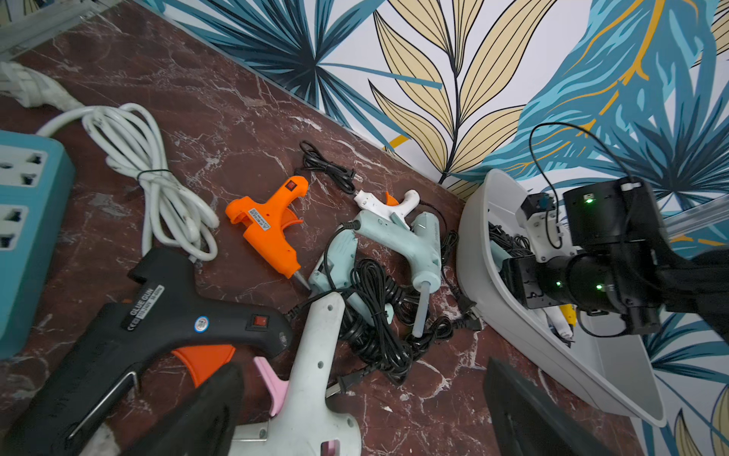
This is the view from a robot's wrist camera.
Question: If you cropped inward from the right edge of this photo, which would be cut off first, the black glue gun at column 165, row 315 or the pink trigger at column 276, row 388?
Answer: the pink trigger

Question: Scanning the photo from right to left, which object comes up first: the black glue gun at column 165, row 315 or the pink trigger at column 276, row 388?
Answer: the pink trigger

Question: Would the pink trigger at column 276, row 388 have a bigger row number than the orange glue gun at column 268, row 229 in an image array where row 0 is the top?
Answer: yes

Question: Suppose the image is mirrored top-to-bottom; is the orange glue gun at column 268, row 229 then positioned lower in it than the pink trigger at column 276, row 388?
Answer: yes

